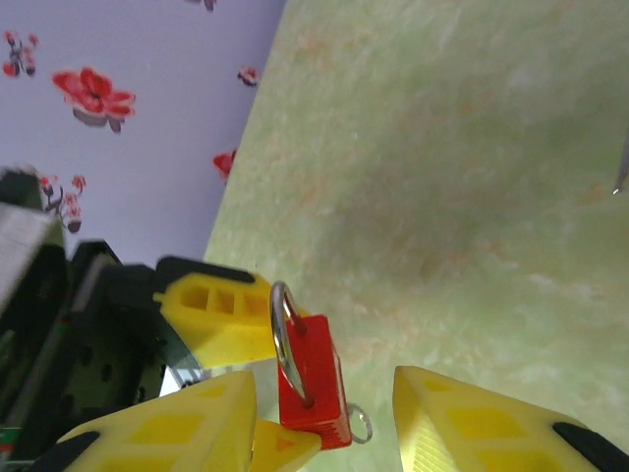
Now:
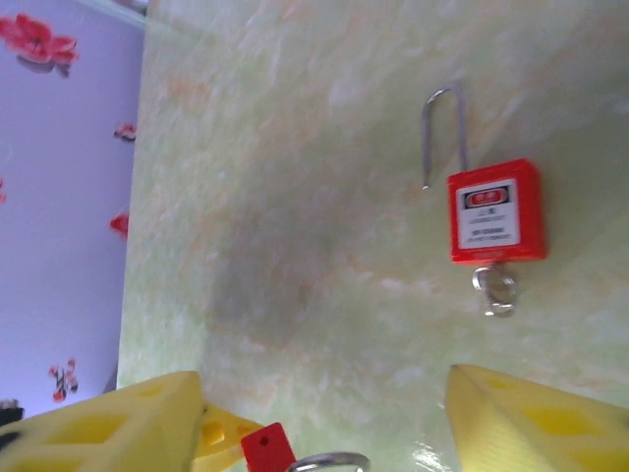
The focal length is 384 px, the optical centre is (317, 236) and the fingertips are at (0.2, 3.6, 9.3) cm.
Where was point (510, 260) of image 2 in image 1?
out of view
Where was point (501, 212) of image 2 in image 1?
out of view
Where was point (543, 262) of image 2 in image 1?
out of view
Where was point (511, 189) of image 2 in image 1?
out of view
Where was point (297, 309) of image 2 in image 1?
[416, 282]
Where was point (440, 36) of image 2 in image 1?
out of view
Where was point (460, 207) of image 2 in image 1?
out of view
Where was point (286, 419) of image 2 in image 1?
[376, 382]
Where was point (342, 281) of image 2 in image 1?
[479, 265]
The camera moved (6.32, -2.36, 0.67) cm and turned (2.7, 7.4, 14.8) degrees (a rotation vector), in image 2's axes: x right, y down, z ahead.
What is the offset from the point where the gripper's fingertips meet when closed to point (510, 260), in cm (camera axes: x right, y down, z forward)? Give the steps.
In image 1: out of view, so can't triangulate
Estimated depth ≈ 17.5 cm
Right of the camera = (x − centre x) × depth / focal length = (510 − 317) × 17.5 / 384 = 8.8 cm
Down from the camera = (y − centre y) × depth / focal length = (260 − 236) × 17.5 / 384 = 1.1 cm
Offset = (right, down, depth) − fingertips = (8.8, 1.1, 17.5) − (0.2, 3.6, 9.3) = (8.6, -2.5, 8.2) cm
Between the fingers? no
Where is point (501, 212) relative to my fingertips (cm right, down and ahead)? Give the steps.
In image 1: out of view, so can't triangulate
Estimated depth ≈ 17.4 cm
Right of the camera = (x − centre x) × depth / focal length = (501 − 317) × 17.4 / 384 = 8.3 cm
Down from the camera = (y − centre y) × depth / focal length = (212 − 236) × 17.4 / 384 = -1.1 cm
Offset = (right, down, depth) − fingertips = (8.3, -1.1, 17.4) − (0.2, 3.6, 9.3) = (8.1, -4.7, 8.1) cm
Between the fingers? no
